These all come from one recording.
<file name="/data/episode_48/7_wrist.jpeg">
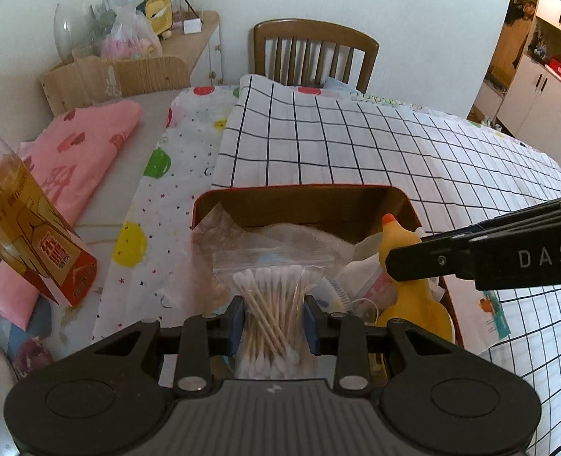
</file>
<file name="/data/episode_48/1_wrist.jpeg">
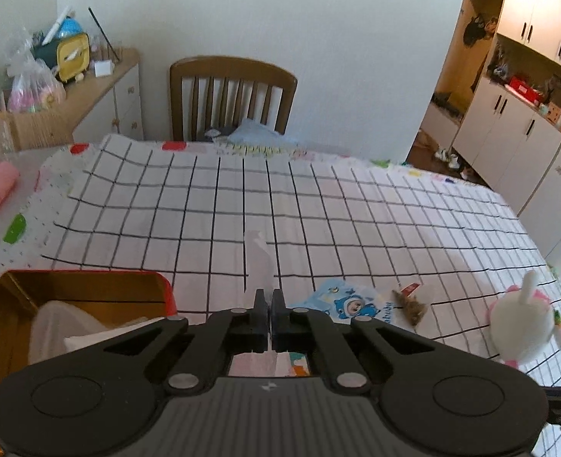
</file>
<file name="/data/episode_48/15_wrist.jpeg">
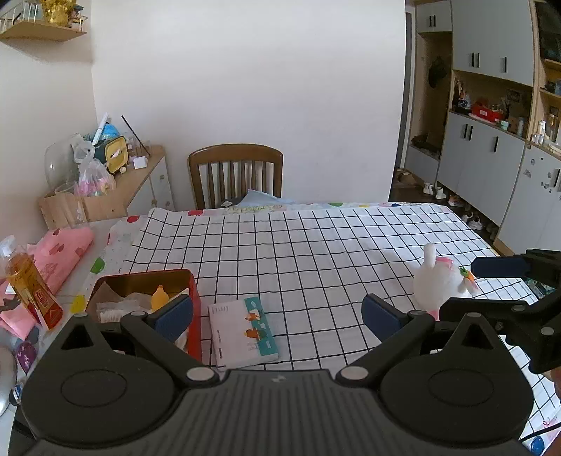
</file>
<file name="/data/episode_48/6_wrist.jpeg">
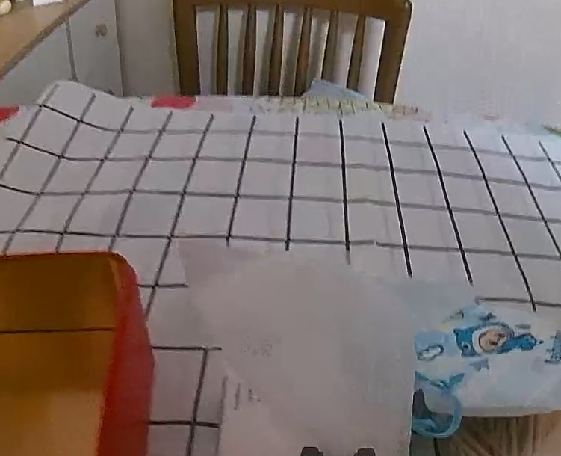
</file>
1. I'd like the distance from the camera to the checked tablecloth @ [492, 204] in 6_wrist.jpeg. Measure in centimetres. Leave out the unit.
40.5
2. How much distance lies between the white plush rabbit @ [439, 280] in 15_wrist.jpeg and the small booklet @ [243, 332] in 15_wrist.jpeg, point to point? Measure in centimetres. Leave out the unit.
31.7
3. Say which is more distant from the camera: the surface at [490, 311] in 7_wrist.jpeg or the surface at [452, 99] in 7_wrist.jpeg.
surface at [452, 99] in 7_wrist.jpeg
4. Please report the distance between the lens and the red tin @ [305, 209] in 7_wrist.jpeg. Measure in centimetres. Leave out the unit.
24.5
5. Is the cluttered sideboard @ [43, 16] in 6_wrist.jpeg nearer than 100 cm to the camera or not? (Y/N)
Y
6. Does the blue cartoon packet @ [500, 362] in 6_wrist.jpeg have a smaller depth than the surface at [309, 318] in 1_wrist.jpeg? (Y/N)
N
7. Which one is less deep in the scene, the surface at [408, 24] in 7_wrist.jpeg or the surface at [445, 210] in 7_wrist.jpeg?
surface at [445, 210] in 7_wrist.jpeg
